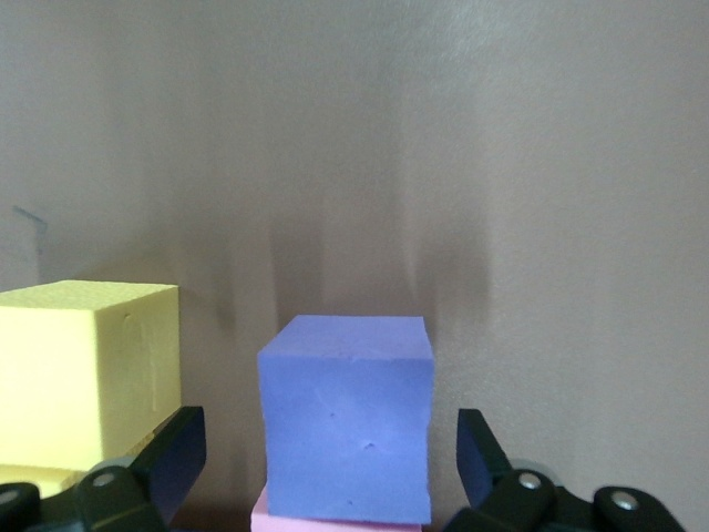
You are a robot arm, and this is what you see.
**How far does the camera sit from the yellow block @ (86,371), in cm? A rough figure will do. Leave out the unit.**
15

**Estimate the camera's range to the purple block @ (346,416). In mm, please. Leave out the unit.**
139

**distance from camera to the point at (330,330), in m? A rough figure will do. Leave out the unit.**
0.17

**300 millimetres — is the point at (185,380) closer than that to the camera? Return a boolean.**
true

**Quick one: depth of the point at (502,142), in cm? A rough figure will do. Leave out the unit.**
19

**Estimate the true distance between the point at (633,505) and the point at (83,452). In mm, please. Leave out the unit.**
174

